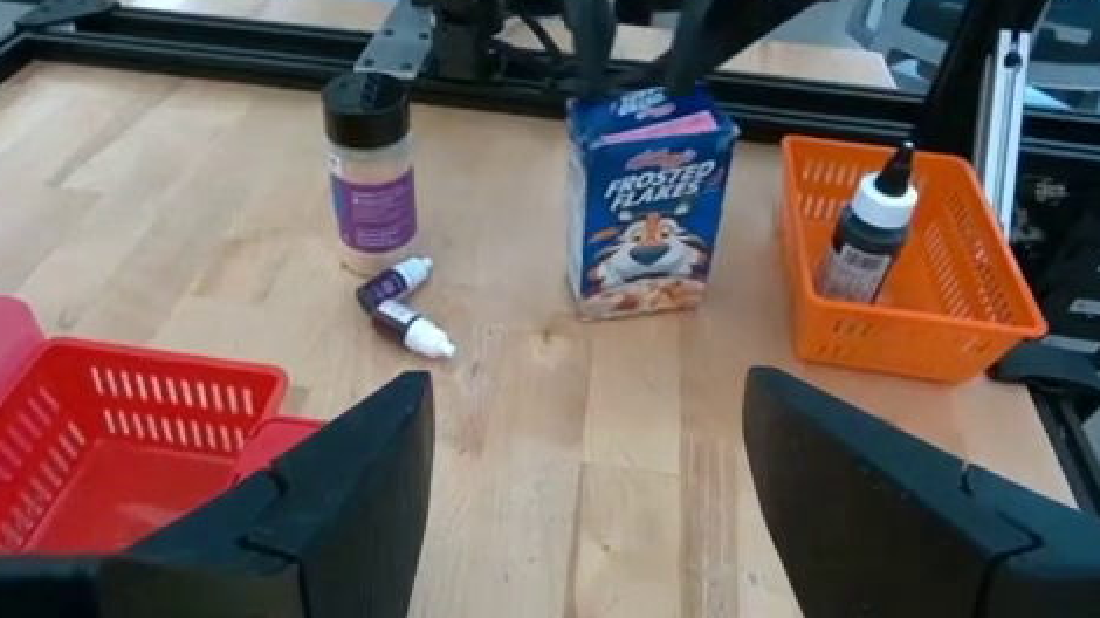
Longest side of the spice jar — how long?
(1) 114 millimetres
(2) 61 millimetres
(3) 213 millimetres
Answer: 1
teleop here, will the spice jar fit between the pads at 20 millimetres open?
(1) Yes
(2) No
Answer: 2
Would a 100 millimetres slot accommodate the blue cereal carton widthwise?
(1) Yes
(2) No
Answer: 1
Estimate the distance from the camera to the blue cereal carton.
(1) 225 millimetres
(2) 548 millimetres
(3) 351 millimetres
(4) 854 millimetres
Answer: 3
